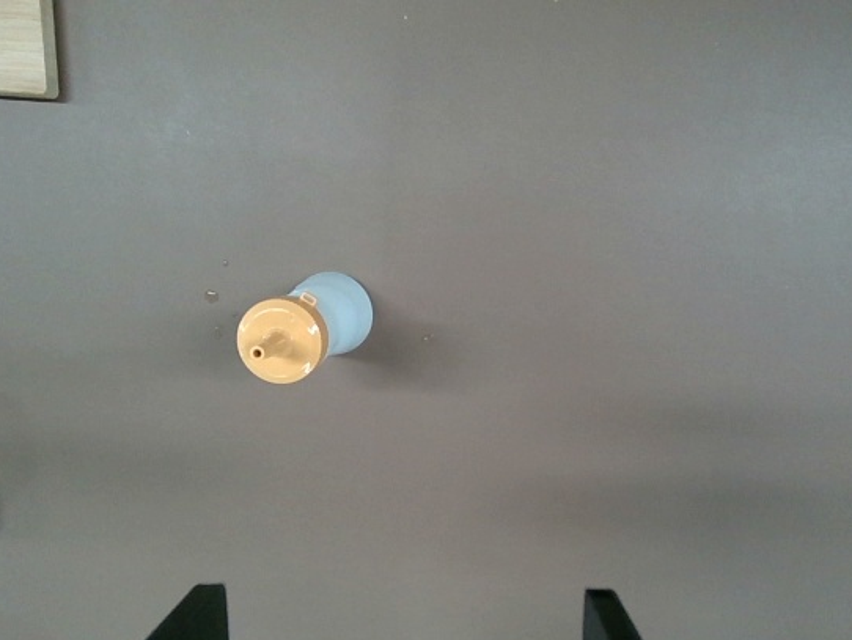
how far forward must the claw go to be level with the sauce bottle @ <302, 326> 21.5 cm
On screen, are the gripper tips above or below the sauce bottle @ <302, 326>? below
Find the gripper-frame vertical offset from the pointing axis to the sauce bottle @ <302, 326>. 6.8 cm up
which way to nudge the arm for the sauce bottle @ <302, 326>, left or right left
